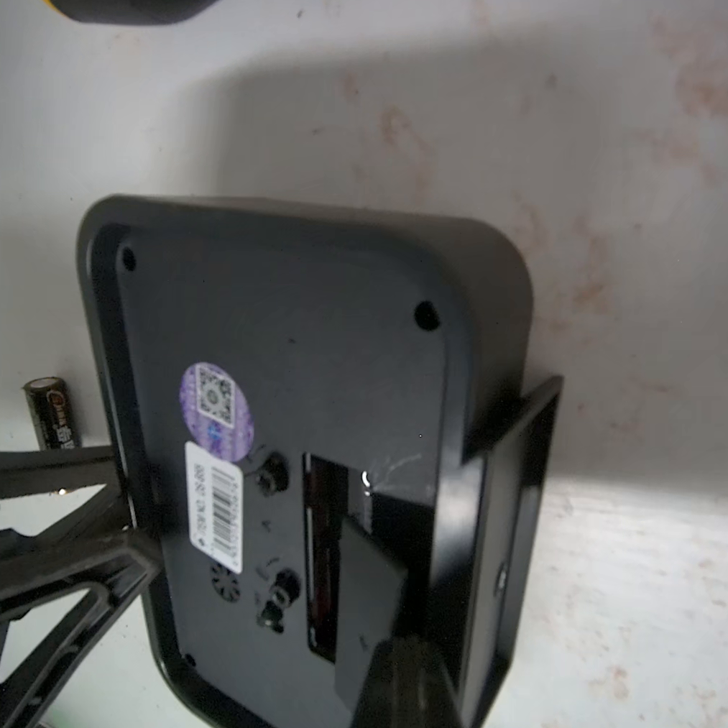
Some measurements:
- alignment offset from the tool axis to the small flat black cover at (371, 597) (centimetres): left: 0.6, then up: 1.1
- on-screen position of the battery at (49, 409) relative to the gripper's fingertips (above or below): above
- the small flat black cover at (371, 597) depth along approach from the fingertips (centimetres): 0.6
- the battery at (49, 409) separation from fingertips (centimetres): 18.7
